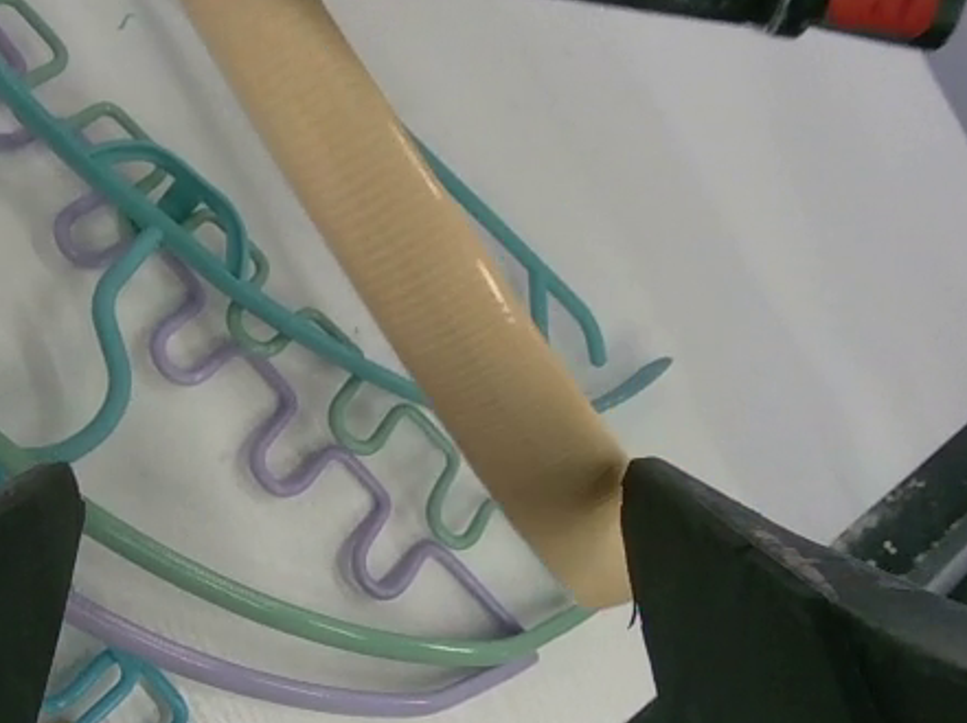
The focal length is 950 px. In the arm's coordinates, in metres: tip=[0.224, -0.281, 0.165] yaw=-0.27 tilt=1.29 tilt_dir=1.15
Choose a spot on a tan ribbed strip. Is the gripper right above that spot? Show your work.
Tan ribbed strip: at (529, 432)
Spot straight below the gripper: (116, 599)
Gap right in the image ≈ 0.017 m
Gap up in the image ≈ 0.004 m
Image right, in the arm's axes = (cos(yaw), sin(yaw)) = (cos(-0.27), sin(-0.27)) = (0.964, -0.267)
Image up, in the arm's axes = (-sin(yaw), cos(yaw)) = (0.267, 0.964)
Move = gap right × image right + gap up × image up = 0.017 × (0.964, -0.267) + 0.004 × (0.267, 0.964) = (0.017, -0.001) m
New position = tip + move = (0.224, -0.281) + (0.017, -0.001) = (0.241, -0.282) m
Distance to move = √(0.017² + (-0.001)²) = 0.017 m
Lined up (within 0.02 m)? 0.017 < 0.02, so yes
